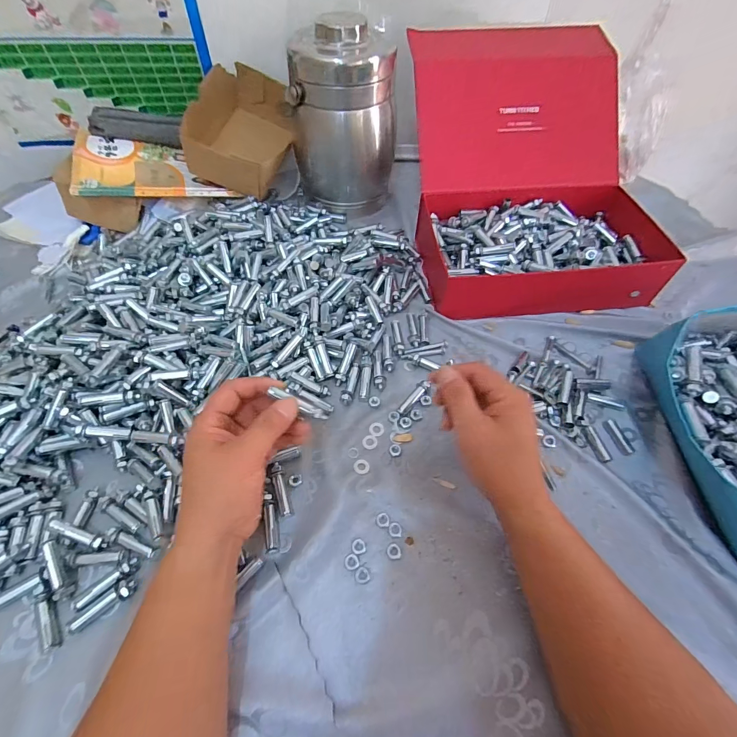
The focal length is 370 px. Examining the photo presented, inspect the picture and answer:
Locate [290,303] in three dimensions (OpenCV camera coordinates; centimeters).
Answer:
(-9.9, -8.3, 45.9)

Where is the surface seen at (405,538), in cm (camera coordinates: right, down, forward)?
(3.4, 15.9, 34.4)

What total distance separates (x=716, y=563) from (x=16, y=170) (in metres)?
1.19

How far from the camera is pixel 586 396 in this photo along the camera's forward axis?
0.43 meters

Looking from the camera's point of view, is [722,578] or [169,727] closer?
[169,727]

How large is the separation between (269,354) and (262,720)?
32.8cm

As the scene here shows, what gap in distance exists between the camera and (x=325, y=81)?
0.49m

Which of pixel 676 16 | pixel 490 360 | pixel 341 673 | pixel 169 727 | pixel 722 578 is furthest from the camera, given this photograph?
pixel 676 16

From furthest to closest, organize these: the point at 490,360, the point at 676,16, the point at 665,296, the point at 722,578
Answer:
the point at 676,16
the point at 665,296
the point at 490,360
the point at 722,578

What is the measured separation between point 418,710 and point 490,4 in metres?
1.04

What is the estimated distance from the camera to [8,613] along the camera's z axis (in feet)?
1.01

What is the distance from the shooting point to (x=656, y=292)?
49.4 cm

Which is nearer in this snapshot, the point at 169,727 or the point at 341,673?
the point at 169,727

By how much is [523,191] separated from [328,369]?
15.68 inches

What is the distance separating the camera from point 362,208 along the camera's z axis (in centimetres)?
62.9

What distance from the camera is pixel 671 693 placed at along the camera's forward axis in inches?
8.99

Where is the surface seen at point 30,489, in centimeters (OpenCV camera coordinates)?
(-32.8, 11.7, 34.8)

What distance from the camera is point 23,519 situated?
339 millimetres

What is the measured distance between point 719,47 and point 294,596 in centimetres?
141.6

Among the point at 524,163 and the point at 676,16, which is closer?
the point at 524,163

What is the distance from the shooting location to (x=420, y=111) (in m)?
0.52

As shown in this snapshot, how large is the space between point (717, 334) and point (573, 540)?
342 mm

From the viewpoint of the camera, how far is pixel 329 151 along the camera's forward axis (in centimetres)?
55.8
